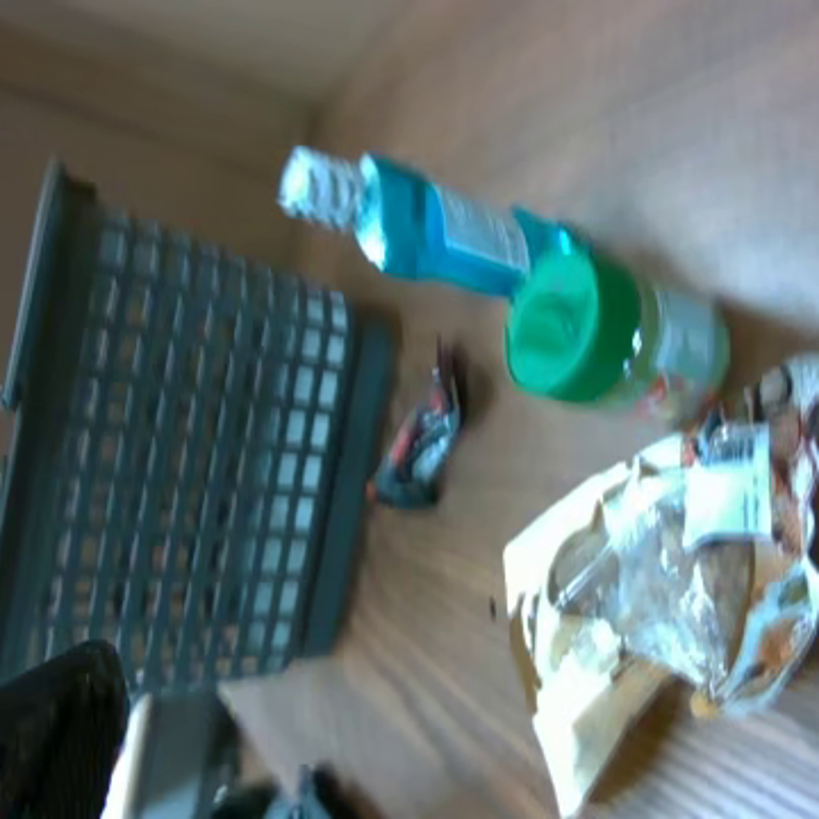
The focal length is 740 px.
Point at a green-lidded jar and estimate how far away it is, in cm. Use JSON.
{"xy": [617, 344], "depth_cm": 29.5}
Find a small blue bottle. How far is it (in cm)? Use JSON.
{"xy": [435, 237], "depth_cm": 38.2}
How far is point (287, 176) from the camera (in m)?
0.367
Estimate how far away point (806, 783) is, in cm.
27.3
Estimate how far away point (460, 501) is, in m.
0.516
